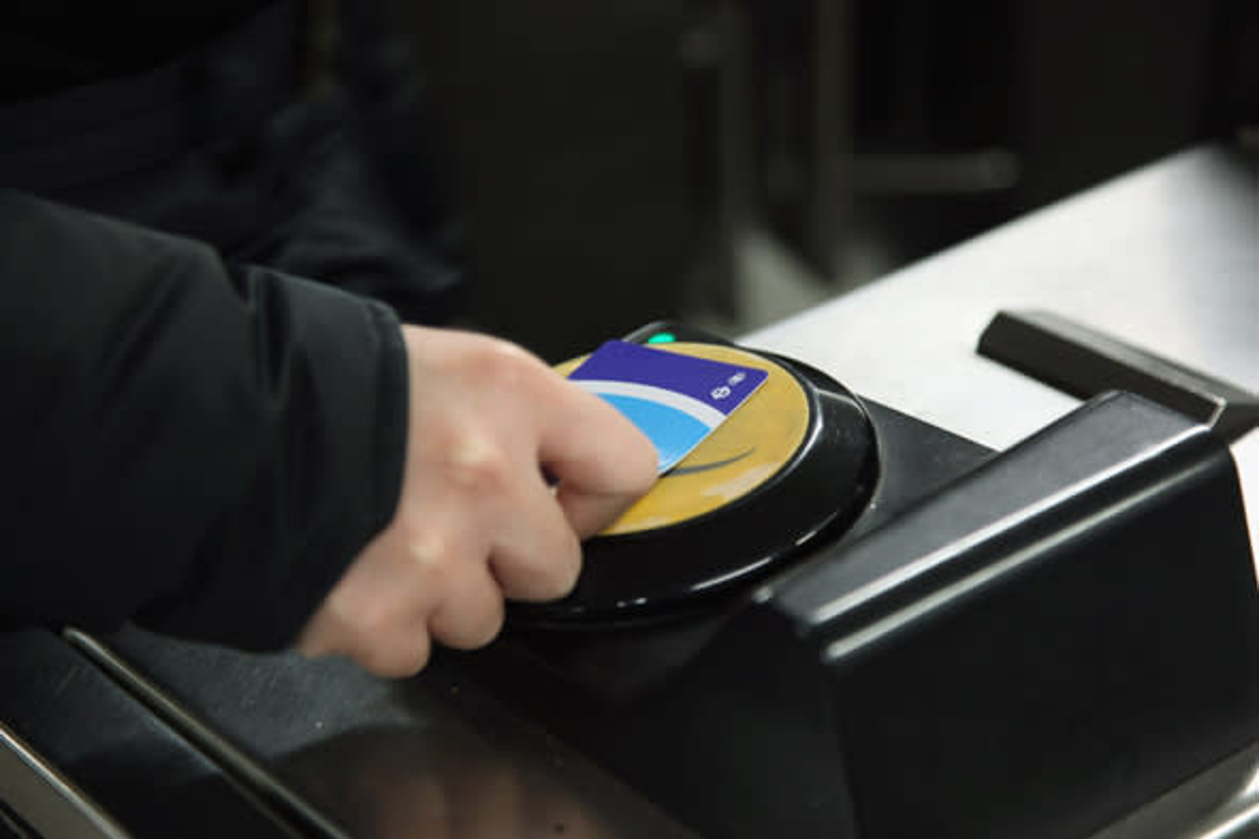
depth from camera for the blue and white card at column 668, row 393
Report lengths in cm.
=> 68.9 centimetres
